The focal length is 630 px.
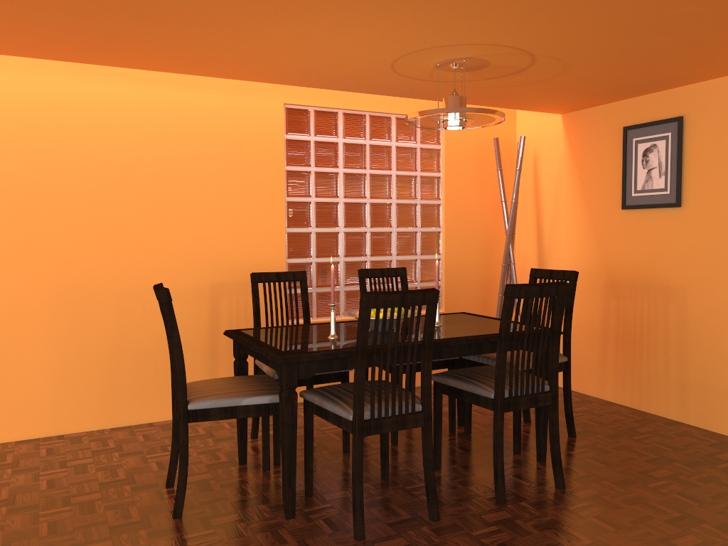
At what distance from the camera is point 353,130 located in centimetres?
377

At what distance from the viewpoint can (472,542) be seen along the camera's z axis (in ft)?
6.59

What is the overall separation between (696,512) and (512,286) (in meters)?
1.02

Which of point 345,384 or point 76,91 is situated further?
point 76,91

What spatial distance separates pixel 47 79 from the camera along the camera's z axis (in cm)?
300

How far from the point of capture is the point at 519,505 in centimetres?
228

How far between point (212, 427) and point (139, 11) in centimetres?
201

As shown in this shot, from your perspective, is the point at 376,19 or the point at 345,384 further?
the point at 345,384

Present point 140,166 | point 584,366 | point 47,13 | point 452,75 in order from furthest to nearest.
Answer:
point 584,366, point 140,166, point 452,75, point 47,13

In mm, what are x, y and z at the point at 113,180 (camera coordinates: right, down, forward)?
(-1255, -461, 3158)

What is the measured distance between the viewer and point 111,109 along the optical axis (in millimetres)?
3137

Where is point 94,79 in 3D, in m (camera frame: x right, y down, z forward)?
(-1.32, -0.95, 3.09)

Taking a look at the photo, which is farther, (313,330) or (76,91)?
(76,91)

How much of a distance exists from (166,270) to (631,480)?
239cm

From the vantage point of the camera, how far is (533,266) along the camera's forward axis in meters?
4.19

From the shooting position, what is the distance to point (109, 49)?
249cm

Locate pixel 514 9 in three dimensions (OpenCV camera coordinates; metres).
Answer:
(0.49, -0.86, 2.07)

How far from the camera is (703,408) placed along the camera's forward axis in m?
3.14

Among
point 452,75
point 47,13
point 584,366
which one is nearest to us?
point 47,13

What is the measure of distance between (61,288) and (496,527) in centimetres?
229

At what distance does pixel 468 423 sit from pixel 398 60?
1.72 m

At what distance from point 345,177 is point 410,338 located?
1.87m

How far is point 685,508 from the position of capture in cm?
224
